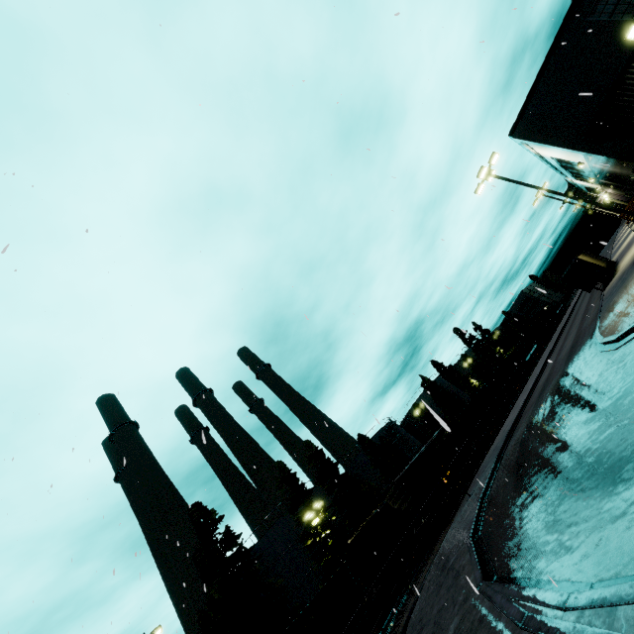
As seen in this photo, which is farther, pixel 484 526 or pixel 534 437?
pixel 534 437

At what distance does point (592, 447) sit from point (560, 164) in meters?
20.8

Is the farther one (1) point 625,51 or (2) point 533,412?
(2) point 533,412

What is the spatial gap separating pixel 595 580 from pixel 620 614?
1.78m

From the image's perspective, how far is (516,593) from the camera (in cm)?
713

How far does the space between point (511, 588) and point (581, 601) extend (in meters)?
3.24

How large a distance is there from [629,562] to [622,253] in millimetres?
49268

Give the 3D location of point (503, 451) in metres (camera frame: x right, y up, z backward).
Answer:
(14.66, -10.54, -24.89)

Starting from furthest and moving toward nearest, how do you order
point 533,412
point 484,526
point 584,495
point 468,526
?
point 533,412
point 468,526
point 484,526
point 584,495

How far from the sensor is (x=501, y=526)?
12.9 meters

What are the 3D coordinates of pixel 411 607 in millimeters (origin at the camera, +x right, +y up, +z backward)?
(5614, -17255, -18812)

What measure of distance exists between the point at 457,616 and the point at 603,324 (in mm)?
18204

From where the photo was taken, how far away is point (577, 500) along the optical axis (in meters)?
8.19

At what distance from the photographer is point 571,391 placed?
1728 cm

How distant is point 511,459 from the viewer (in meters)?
20.4

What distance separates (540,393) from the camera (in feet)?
89.5

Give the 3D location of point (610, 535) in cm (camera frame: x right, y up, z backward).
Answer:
(554, -412, -598)

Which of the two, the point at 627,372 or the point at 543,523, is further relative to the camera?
the point at 627,372

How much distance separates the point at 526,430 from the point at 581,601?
2035 cm

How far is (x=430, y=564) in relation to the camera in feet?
71.5

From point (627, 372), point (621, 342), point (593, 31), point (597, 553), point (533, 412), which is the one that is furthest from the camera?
point (533, 412)

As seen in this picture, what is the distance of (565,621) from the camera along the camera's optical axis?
5.02m

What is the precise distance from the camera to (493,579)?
9.72 metres
